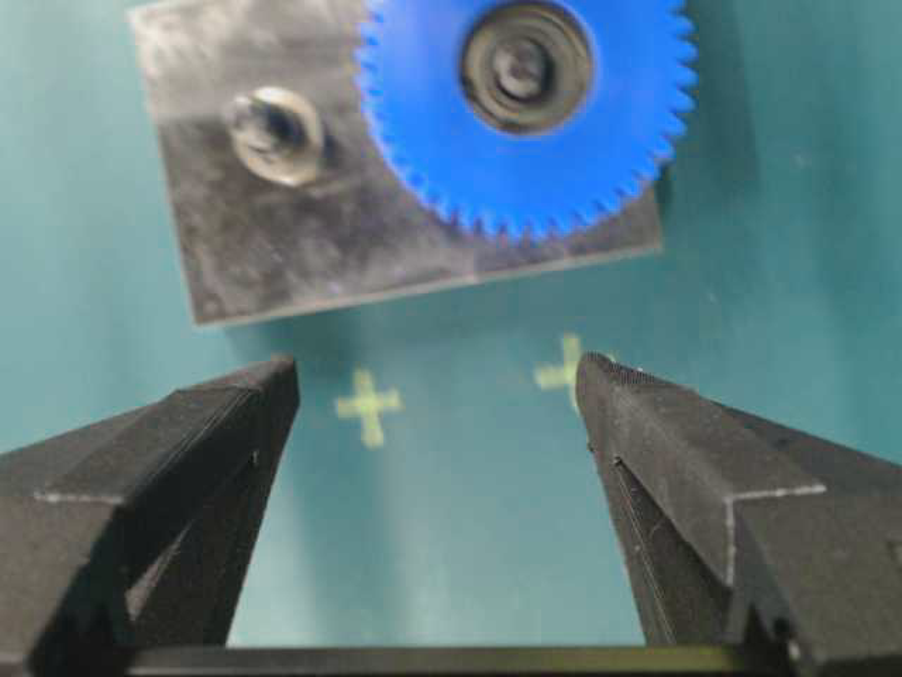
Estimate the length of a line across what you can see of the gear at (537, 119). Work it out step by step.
Real size ≈ 7.7 cm
Edge pixels: (368, 119), (680, 119)
Size in pixels = 680 − 368 = 312 px
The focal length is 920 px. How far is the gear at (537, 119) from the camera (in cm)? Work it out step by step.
Depth = focal length × real size ÷ size in pixels = 920 × 7.7 ÷ 312 = 22.7 cm
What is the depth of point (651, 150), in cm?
22.5
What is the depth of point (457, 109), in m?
0.226
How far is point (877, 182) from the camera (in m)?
0.294
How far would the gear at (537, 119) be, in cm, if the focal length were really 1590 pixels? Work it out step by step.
Depth = focal length × real size ÷ size in pixels = 1590 × 7.7 ÷ 312 = 39.2 cm
